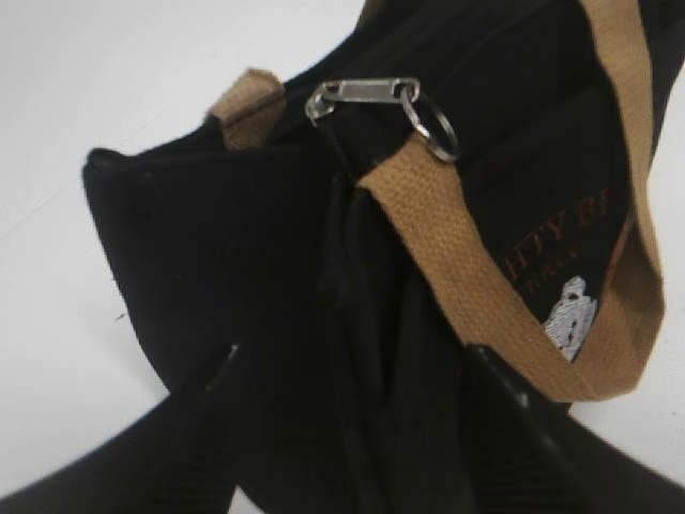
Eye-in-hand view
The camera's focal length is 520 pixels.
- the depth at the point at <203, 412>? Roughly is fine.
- 0.09 m.
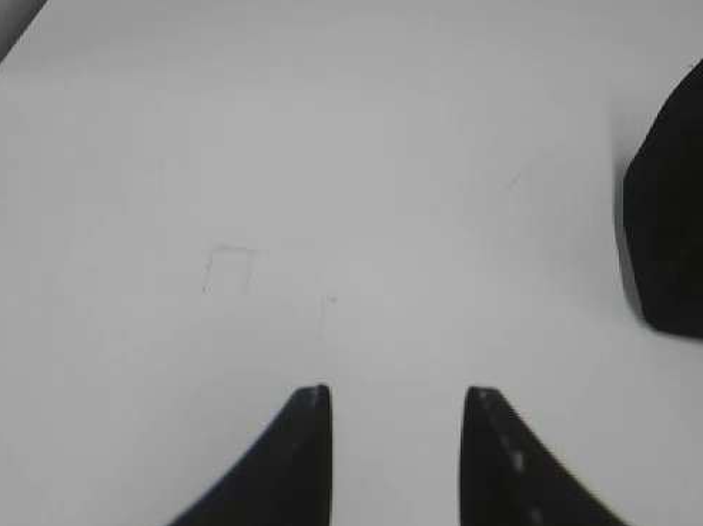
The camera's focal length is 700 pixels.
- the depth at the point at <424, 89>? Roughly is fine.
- 0.54 m.
